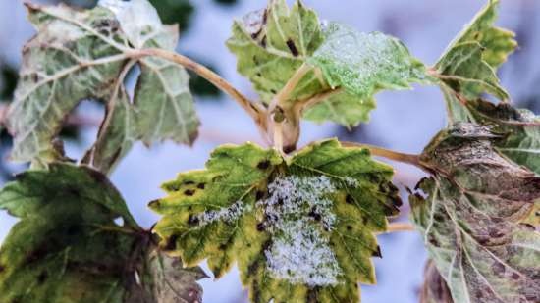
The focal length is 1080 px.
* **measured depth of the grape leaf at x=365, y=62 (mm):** 196
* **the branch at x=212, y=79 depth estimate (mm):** 229
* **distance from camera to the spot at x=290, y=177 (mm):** 206
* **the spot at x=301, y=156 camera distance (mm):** 205
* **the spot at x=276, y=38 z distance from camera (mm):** 230
